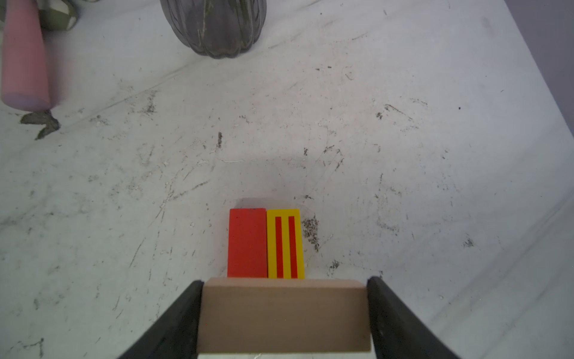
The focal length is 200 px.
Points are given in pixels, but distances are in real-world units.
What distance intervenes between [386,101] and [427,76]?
7.2 centimetres

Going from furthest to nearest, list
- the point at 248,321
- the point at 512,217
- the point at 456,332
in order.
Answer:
the point at 512,217
the point at 456,332
the point at 248,321

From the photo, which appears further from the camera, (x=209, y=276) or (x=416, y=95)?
(x=416, y=95)

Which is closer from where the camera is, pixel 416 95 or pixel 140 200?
pixel 140 200

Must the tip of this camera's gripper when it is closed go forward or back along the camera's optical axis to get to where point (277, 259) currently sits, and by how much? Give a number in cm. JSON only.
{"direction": "forward", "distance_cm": 6.3}

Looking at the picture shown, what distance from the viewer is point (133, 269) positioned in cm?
15.6

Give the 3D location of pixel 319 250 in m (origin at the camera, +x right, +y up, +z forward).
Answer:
(0.031, -0.063, 0.177)

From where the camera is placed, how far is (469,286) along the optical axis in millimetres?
184

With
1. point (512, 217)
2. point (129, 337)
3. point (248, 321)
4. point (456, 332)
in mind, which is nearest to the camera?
point (248, 321)

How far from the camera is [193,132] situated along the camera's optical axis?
0.19 metres

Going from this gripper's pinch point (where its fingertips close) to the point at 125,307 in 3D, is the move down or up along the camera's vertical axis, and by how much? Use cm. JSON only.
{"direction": "down", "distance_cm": 4.2}

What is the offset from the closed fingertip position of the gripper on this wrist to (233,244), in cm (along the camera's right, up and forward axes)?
(-3.8, -0.1, 6.2)

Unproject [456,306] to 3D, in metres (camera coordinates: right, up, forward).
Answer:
(0.151, -0.109, 0.177)

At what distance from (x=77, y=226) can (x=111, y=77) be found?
0.13 meters

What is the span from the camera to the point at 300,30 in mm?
245

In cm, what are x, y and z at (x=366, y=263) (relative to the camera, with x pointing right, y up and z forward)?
(7.3, -7.5, 17.8)

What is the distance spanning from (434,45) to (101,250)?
0.42 metres

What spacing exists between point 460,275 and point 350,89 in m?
0.20

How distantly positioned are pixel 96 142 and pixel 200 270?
0.465ft

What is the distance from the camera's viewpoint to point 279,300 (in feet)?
0.29

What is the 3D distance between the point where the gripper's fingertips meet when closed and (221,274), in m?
0.09

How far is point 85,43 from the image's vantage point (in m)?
0.21

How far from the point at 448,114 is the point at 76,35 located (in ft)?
1.36

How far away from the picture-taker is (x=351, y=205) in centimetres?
19.2

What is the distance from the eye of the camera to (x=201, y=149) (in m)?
0.19

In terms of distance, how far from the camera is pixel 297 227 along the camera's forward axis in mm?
166

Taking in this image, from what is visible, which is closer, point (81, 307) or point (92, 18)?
point (81, 307)
